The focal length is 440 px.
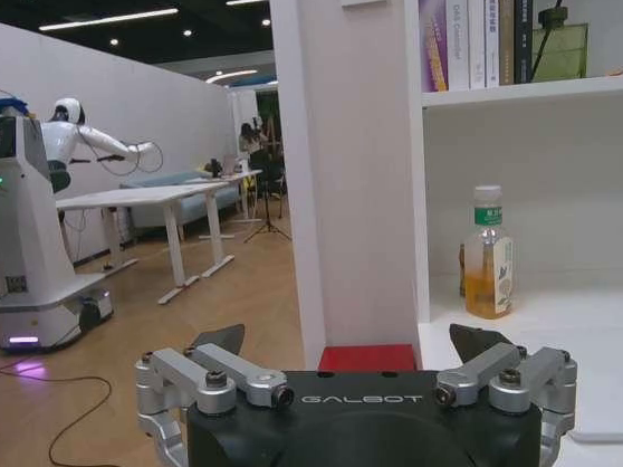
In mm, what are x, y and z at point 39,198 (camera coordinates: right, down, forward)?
(-1477, -191, 2408)

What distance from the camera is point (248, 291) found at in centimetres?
320.5

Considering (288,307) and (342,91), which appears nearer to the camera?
(342,91)

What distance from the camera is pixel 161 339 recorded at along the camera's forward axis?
8.321ft

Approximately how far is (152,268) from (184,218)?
3.595 feet

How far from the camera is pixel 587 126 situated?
2.575ft

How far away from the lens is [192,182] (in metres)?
4.56

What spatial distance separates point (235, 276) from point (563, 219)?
300.7 centimetres

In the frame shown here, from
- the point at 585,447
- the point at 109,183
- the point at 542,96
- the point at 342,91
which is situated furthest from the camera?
the point at 109,183

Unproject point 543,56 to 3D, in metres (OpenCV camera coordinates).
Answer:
(0.362, -0.277, 0.668)

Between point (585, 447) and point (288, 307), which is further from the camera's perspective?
point (288, 307)

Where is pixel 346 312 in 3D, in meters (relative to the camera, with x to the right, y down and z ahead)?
(0.078, 0.175, 0.971)

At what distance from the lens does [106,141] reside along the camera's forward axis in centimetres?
274.1

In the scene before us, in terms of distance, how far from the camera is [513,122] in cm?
80.7

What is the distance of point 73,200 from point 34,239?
1.22 metres

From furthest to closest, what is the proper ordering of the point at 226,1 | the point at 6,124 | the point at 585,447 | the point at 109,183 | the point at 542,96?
the point at 226,1, the point at 109,183, the point at 6,124, the point at 542,96, the point at 585,447

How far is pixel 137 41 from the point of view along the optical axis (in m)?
6.60

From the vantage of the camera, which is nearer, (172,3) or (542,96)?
(542,96)

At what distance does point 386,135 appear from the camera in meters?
0.87

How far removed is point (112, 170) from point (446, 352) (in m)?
4.62

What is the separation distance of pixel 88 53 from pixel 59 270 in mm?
3092

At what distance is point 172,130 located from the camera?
597.8 cm

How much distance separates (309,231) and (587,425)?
61.8 centimetres
